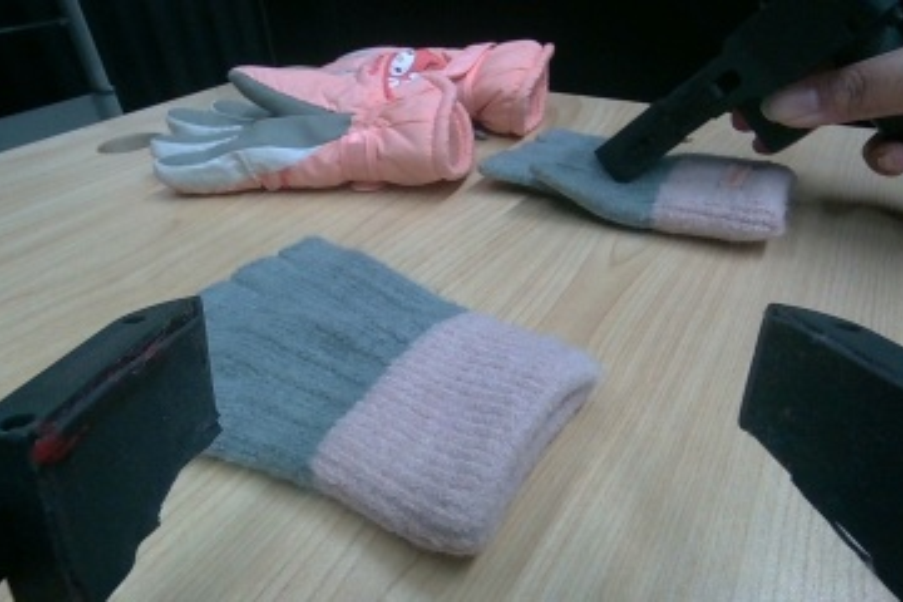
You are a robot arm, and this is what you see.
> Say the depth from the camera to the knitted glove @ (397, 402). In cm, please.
16.0 cm
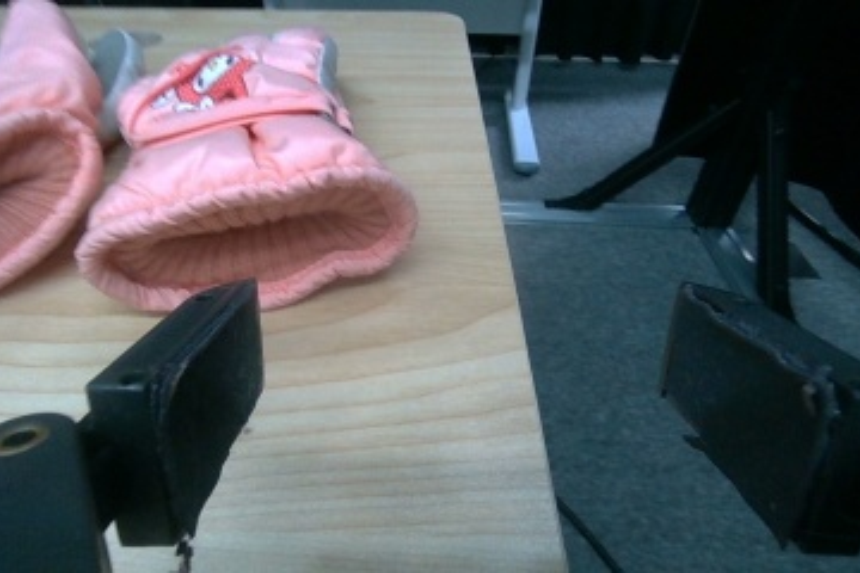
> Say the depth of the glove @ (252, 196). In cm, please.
14.2 cm
